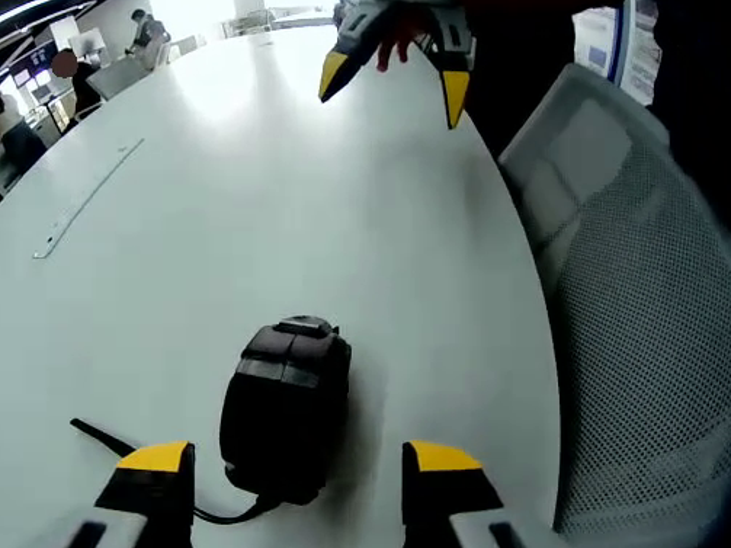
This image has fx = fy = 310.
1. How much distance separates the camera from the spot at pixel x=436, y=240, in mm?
273 mm
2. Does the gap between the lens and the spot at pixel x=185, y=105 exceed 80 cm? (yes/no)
No
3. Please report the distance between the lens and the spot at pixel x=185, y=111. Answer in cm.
49.9 cm
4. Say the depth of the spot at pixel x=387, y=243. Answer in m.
0.267 m
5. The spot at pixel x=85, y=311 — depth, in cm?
20.4 cm
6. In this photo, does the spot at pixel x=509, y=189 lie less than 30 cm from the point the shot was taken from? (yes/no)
No
